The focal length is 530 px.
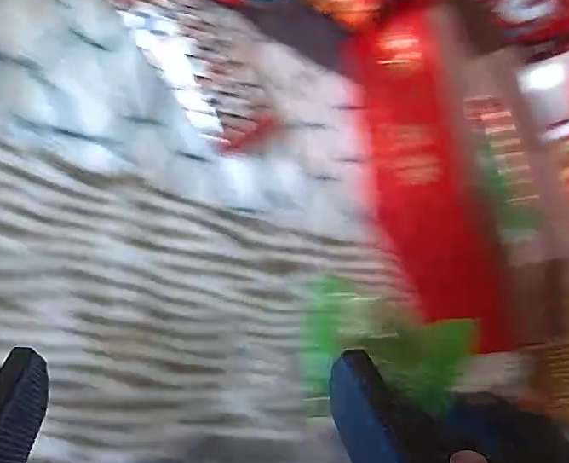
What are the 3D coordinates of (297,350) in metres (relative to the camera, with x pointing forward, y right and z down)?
(0.211, 0.006, 0.048)

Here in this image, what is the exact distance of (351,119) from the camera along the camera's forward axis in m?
0.282

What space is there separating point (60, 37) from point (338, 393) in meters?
0.135

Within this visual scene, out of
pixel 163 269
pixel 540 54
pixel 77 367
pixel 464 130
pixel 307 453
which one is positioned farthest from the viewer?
pixel 540 54

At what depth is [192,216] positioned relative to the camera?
0.593 feet

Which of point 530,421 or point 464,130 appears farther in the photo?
point 464,130

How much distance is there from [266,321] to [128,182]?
76 mm

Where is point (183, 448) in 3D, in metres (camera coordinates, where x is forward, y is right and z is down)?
(0.158, -0.031, 0.070)

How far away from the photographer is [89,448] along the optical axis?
5.22 inches

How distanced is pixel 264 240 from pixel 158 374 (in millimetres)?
72

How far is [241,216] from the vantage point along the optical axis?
20.0cm

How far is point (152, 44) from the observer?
0.594ft

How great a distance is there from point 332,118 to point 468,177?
7.6 cm

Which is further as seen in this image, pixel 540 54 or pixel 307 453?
pixel 540 54

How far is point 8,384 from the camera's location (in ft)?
0.285

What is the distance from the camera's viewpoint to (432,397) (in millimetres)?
161

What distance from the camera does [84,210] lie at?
0.147 meters

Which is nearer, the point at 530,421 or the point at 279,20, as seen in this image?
the point at 530,421

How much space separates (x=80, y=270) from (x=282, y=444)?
106 millimetres

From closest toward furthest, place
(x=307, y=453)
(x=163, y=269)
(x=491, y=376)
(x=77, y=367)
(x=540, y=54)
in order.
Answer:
1. (x=77, y=367)
2. (x=163, y=269)
3. (x=307, y=453)
4. (x=491, y=376)
5. (x=540, y=54)

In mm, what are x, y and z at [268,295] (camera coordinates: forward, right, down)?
(203, -6, 25)

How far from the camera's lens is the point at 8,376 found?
0.293 ft

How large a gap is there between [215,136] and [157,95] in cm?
2.9
